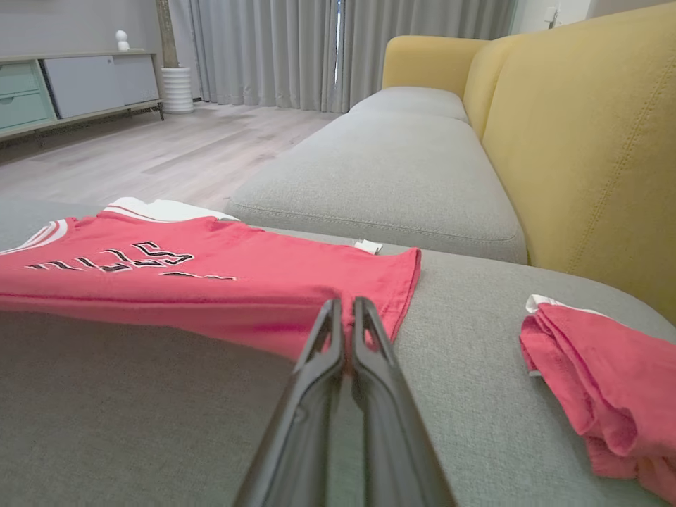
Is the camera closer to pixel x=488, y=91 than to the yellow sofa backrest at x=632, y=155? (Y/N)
N
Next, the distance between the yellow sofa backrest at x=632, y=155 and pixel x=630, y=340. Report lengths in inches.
11.9 in
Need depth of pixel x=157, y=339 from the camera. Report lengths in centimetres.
25.7 cm
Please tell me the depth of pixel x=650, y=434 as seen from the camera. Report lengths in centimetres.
15.5 cm
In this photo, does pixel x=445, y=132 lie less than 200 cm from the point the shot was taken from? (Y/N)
Y
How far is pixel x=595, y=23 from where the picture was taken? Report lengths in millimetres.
639 mm
